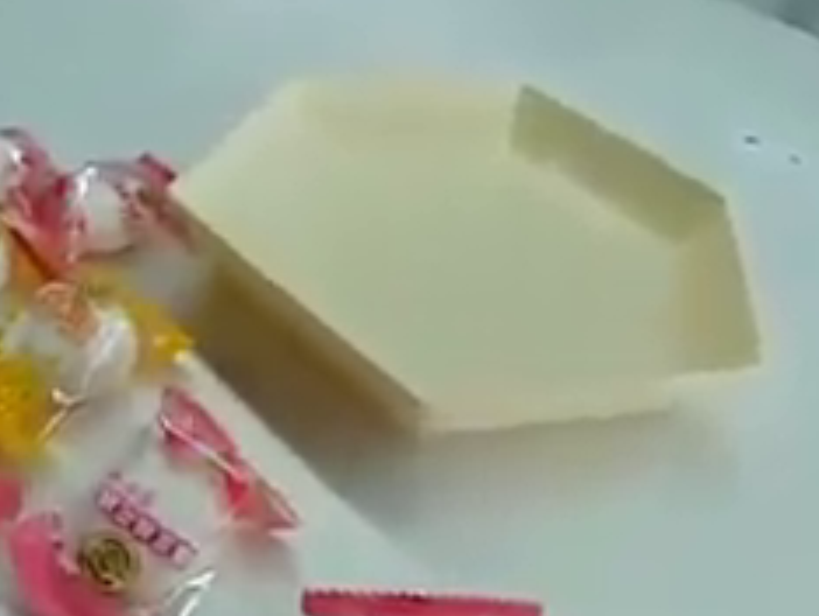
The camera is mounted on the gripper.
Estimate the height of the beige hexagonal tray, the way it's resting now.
About 3.4 centimetres

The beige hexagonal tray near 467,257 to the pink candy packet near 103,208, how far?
About 13.1 centimetres

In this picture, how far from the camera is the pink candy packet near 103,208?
About 23.7 centimetres

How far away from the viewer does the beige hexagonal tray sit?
About 26.8 centimetres

